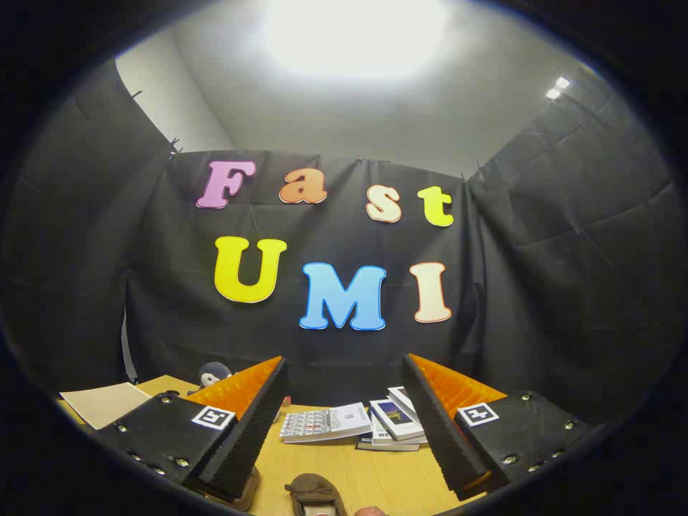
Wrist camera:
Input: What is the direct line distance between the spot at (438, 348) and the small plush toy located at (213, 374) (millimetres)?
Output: About 883 mm, straight-line.
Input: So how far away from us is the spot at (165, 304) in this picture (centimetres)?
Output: Depth: 82.8 cm.
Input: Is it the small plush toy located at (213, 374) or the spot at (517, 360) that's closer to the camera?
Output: The small plush toy located at (213, 374), I think.
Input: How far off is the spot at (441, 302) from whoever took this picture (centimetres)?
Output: Maybe 97.4 cm.
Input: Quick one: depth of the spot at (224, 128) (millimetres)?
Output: That's 2158 mm.
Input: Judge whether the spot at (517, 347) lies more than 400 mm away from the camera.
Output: yes
